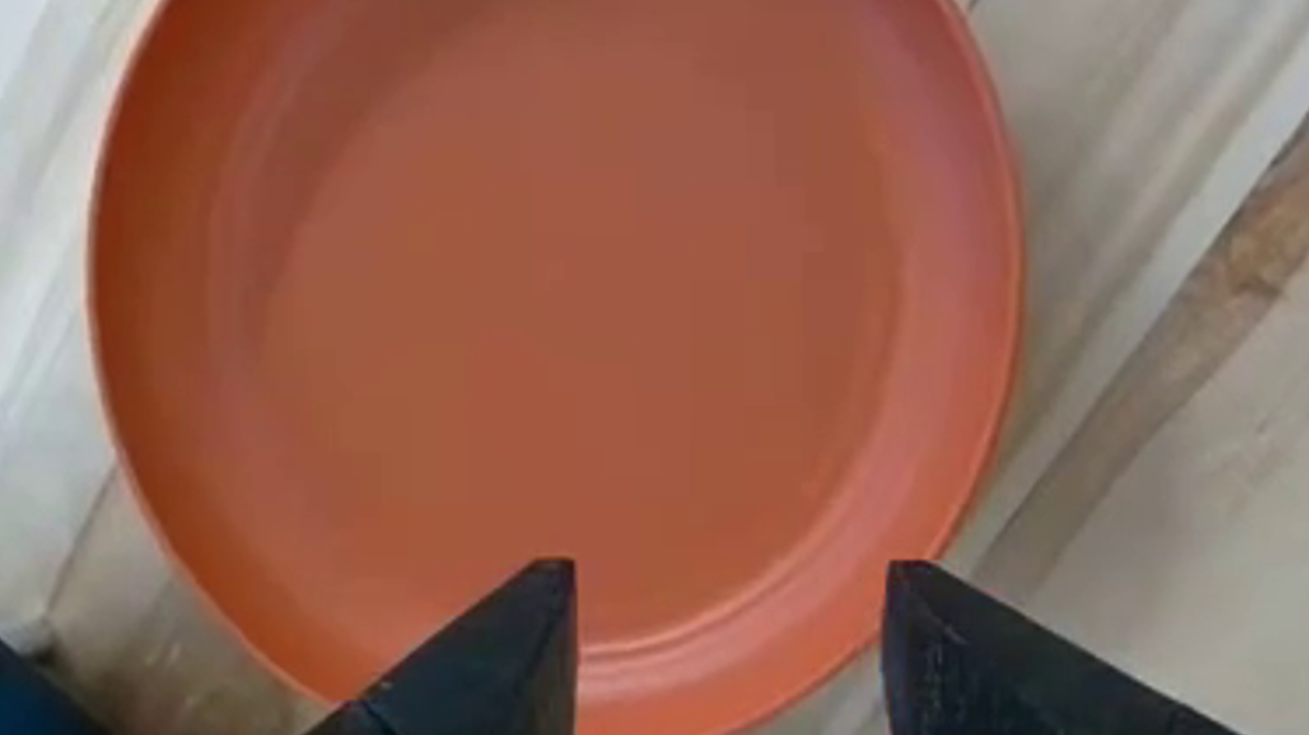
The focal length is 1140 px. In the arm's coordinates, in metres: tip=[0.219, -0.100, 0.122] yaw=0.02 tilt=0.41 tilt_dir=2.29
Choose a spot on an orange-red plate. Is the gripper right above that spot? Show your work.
Orange-red plate: pixel (558, 232)
Going straight down, the gripper lands at: (862, 486)
Offset right in the picture ~ -0.067 m
Offset up in the picture ~ 0.054 m
Picture right, in the arm's axes = (cos(yaw), sin(yaw)) = (cos(0.02), sin(0.02)) = (1.000, 0.020)
Picture up, in the arm's axes = (-sin(yaw), cos(yaw)) = (-0.020, 1.000)
Move = offset right * picture right + offset up * picture up = -0.067 * (1.000, 0.020) + 0.054 * (-0.020, 1.000) = (-0.068, 0.053) m
Goal = tip + move = (0.219, -0.100) + (-0.068, 0.053) = (0.151, -0.047) m
Length of the move = sqrt((-0.068)**2 + 0.053**2) = 0.086 m
Lined up (within 0.02 m)? 0.086 >= 0.02, so no
